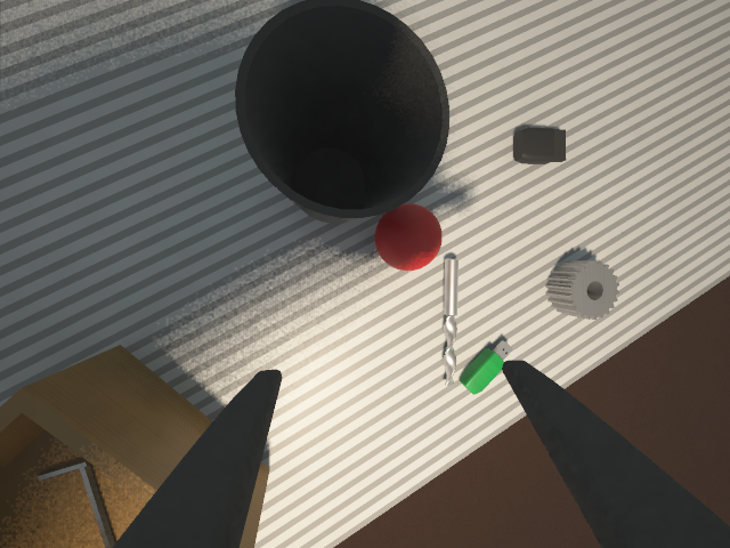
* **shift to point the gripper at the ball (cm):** right 2.0, then up 0.6
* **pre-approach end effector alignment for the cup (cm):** left 1.6, then up 7.0
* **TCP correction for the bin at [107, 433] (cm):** left 12.4, then down 5.9
